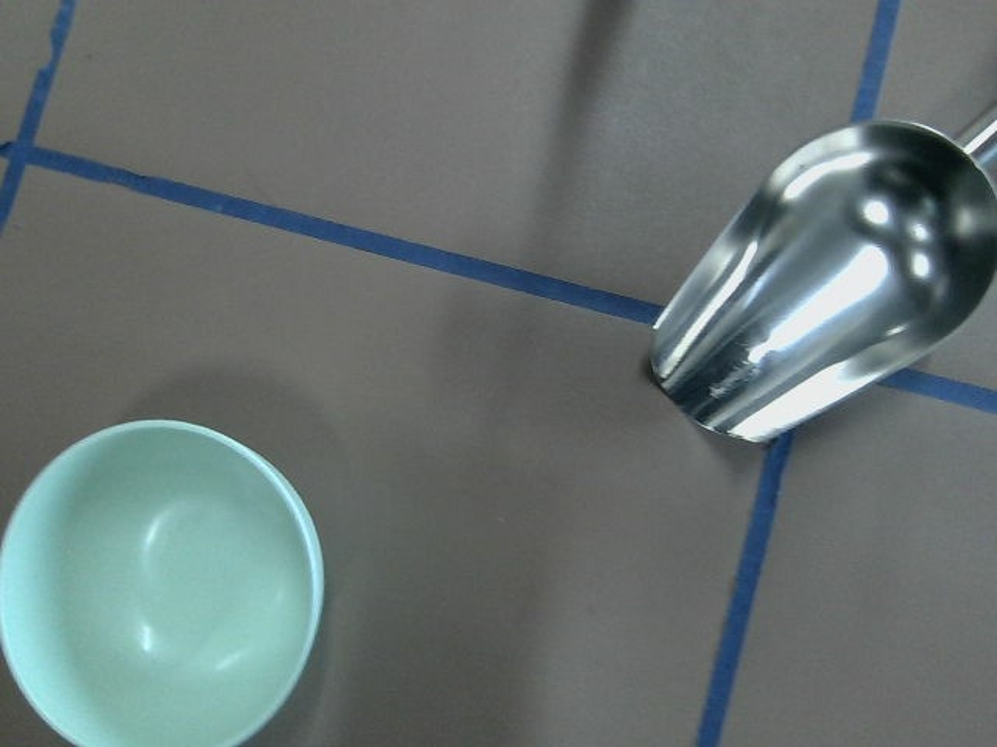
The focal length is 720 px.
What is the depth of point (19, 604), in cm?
30.8
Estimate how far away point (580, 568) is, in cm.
32.8
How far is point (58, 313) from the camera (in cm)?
36.0
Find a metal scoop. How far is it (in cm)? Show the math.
Location: (857, 260)
Endpoints: (783, 163), (895, 370)
Apparent span = √((895 − 783)² + (370 − 163)²) = 235 px
Real span ≈ 9.7 cm
Distance = focal length × real span / apparent span = 720 × 9.7 / 235 = 29.7 cm
